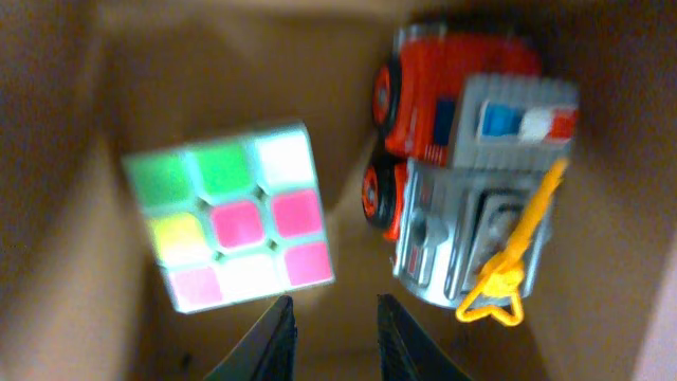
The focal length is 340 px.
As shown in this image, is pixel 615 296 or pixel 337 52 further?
pixel 337 52

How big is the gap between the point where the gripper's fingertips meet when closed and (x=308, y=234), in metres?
0.03

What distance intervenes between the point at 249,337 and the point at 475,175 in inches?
3.17

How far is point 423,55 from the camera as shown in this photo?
122mm

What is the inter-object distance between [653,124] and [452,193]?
59mm

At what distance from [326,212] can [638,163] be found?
0.12 metres

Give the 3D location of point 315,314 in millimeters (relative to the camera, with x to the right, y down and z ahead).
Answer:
(-14, 69, 193)

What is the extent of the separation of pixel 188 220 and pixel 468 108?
92 mm

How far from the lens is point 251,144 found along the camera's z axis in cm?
10.5

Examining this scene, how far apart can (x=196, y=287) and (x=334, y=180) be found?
0.08 m

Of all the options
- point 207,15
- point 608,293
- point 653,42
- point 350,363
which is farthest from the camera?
point 350,363

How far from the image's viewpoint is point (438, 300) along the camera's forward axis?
0.12 m

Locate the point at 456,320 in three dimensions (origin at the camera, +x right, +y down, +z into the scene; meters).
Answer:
(0.069, 0.077, 0.204)

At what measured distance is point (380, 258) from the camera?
18.9 cm

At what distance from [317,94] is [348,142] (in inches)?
1.05

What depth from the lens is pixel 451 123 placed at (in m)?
0.11

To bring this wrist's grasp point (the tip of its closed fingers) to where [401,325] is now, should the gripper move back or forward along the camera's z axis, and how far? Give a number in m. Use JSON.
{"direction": "back", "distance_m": 0.022}

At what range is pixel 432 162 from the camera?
117mm

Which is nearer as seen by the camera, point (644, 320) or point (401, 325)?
point (401, 325)

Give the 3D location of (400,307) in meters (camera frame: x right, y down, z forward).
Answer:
(0.014, 0.028, 0.083)

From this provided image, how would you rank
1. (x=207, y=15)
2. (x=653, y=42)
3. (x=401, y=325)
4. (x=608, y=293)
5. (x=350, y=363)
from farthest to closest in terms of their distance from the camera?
1. (x=350, y=363)
2. (x=207, y=15)
3. (x=608, y=293)
4. (x=653, y=42)
5. (x=401, y=325)

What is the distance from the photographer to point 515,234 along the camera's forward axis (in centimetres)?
10.9

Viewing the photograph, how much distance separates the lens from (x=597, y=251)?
119 millimetres

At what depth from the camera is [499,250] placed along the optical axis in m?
0.11

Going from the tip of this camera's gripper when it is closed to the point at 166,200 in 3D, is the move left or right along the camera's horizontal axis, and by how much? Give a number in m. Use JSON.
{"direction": "left", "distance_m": 0.052}

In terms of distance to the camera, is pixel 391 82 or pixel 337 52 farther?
pixel 337 52

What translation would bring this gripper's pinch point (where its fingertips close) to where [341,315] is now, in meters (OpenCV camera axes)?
(0.001, 0.037, 0.100)
